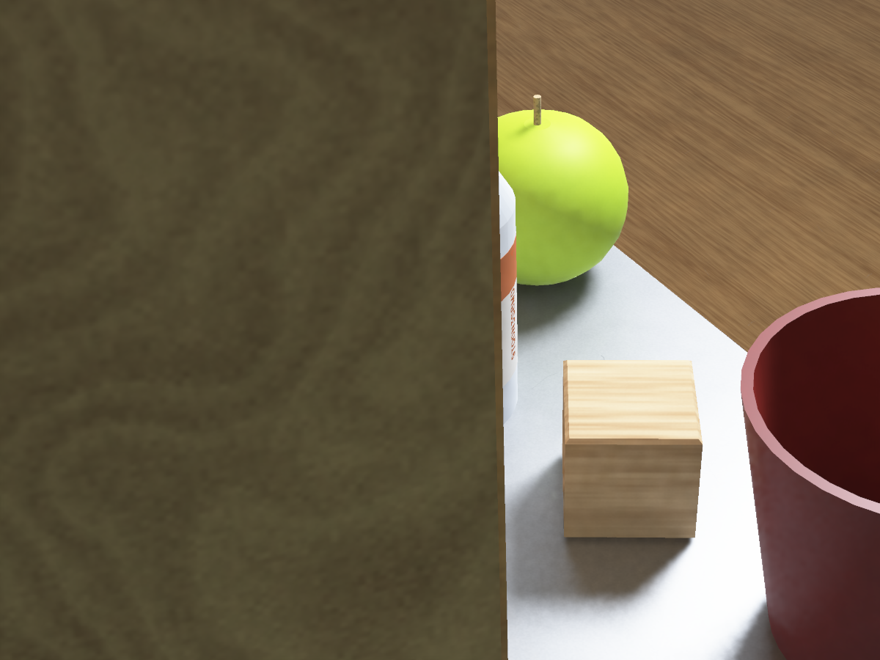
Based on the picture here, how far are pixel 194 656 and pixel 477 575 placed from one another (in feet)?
0.18

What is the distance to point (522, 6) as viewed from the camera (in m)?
2.31

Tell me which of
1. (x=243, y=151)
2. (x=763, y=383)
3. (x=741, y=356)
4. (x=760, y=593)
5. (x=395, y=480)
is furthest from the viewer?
(x=741, y=356)

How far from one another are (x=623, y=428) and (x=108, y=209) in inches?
8.52

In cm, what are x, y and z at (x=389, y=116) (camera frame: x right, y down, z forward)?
(-0.8, -3.2, 23.1)

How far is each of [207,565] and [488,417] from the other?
5.7 centimetres

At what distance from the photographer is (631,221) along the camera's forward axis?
1.82 m

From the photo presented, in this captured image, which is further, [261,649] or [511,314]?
[511,314]

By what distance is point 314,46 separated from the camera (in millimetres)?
221

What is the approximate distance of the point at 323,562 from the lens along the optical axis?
28.0 centimetres

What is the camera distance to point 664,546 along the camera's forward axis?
0.43m

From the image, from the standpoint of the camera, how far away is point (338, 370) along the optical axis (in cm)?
25.6

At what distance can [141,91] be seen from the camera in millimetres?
217

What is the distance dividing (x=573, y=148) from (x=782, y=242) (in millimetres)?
1315

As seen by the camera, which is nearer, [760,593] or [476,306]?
[476,306]

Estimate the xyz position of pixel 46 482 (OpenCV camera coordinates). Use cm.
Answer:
(-6.5, 2.5, 25.1)

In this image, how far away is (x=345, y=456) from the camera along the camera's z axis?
267mm
